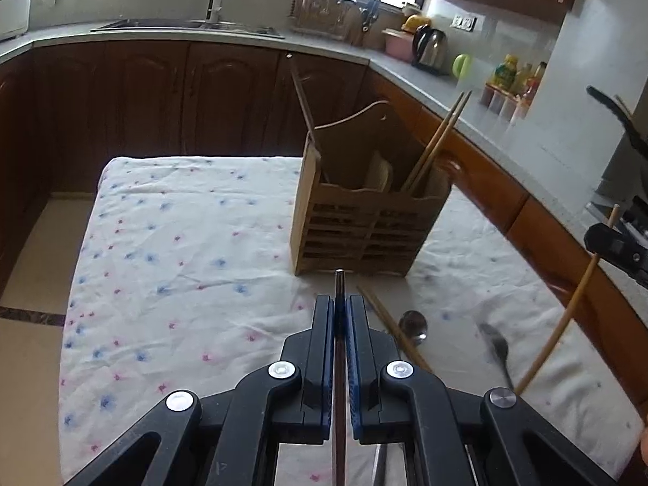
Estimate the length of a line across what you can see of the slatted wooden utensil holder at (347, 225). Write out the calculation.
Physical size ≈ 18.8 cm
Edges: (370, 105), (370, 273)
Size in the image = 273 - 105 = 168 px
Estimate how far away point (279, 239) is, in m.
0.397
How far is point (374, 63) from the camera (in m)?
1.187
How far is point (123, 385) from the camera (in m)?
0.202
